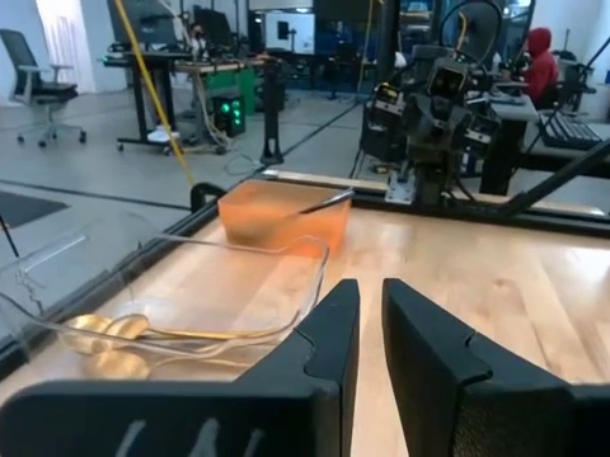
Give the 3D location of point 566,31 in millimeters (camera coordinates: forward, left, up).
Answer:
(5000, -3330, 2521)

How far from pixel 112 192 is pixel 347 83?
341.8 centimetres

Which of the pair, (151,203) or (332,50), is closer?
(151,203)

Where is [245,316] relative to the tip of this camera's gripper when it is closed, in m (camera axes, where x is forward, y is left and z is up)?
(0.360, 0.083, -0.080)

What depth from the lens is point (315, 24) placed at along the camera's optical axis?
499.2 cm

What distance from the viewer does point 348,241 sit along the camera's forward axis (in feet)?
2.130

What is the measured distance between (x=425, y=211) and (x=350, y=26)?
4885 mm

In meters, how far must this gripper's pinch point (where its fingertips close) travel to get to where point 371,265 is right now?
0.480

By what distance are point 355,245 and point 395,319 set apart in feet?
1.822

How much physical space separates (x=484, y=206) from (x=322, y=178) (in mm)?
363

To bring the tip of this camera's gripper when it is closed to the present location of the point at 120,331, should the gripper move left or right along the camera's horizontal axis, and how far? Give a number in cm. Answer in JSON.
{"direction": "left", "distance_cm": 19.4}

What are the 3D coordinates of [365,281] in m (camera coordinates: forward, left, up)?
(0.544, -0.081, -0.070)

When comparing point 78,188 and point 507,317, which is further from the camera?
point 78,188

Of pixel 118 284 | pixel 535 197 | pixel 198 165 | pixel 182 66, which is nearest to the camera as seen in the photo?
pixel 118 284

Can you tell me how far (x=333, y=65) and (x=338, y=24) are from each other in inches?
19.22

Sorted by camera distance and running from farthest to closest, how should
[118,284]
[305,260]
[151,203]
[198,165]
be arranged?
[198,165] → [151,203] → [305,260] → [118,284]

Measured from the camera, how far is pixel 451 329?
0.074 metres

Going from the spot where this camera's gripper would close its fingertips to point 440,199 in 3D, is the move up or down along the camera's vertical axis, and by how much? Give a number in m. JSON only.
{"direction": "up", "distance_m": 0.074}

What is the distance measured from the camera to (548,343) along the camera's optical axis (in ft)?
1.398

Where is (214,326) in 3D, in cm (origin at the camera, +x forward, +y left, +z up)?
(45.1, 9.7, -10.7)

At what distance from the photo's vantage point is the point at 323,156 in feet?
13.853

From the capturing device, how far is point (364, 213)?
0.757 metres

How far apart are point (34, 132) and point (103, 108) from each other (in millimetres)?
1052

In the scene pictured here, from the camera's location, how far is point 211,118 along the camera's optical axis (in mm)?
4682

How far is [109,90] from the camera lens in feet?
17.492

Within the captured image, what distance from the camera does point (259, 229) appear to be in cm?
61.4

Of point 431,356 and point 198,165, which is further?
point 198,165
